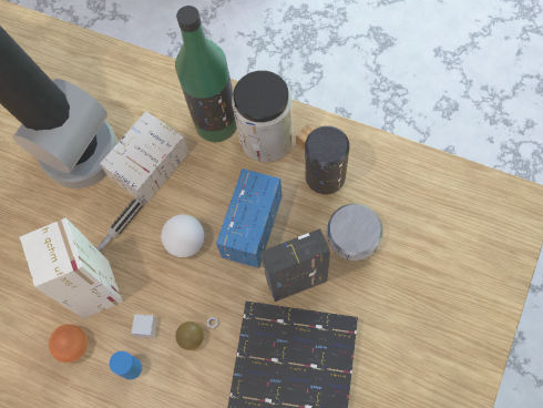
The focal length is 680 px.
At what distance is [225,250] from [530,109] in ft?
4.617

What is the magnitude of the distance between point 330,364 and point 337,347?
1.02 inches

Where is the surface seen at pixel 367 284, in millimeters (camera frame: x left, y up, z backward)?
(-147, -124, -1055)

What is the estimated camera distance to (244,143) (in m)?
1.097

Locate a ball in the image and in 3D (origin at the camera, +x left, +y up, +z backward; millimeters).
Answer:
(190, 335), at (119, -192, -998)

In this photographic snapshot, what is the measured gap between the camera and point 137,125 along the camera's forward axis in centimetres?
110.2

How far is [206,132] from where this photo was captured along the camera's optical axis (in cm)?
112.3

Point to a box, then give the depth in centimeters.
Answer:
(145, 157), 108.0 centimeters

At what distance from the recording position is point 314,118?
1.161 metres

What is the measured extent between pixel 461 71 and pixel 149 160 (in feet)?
4.497

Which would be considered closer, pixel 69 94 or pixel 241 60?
pixel 69 94

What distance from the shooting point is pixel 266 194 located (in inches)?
40.67

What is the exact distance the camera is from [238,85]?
1015 millimetres

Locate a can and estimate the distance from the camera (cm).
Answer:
(355, 232), 104.9 cm

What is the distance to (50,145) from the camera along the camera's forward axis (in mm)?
1008

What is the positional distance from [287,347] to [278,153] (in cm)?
31.2

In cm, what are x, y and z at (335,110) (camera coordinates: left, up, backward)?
(-19.8, 29.1, -212.0)

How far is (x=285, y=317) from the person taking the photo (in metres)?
1.020

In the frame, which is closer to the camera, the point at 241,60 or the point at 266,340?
the point at 266,340

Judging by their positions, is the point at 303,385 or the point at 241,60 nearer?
the point at 303,385
